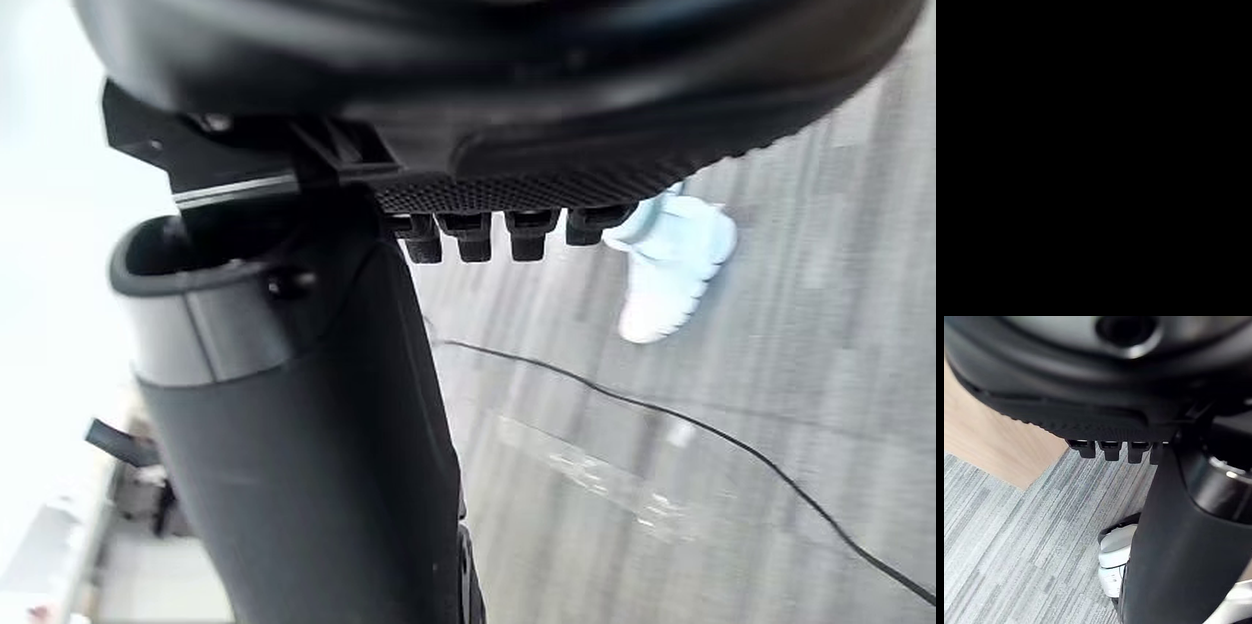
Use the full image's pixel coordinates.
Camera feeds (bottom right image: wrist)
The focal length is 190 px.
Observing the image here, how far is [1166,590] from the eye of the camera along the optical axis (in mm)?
59

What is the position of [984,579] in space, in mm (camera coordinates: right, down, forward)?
(-320, 313, 577)

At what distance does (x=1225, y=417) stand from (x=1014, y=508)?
0.664 meters

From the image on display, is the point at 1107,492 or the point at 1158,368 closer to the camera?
the point at 1158,368

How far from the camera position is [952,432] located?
0.344 metres

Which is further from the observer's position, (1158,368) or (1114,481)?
(1114,481)

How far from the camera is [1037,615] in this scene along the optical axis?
1.742ft

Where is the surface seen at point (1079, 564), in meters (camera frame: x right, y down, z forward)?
(-0.055, 0.275, 0.555)

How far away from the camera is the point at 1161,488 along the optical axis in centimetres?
5.8

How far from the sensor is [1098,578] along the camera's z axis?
53.6cm

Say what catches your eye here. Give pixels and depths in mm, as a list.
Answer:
- wooden panel (971, 437): 373 mm

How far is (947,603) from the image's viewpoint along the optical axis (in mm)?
570

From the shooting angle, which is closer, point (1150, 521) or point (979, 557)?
point (1150, 521)

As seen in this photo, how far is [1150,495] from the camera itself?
0.219ft

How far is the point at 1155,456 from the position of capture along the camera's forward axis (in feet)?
0.382

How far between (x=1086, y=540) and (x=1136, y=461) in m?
0.479

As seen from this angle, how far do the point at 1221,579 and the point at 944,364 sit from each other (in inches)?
14.28

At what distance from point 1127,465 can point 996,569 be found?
1.608 ft
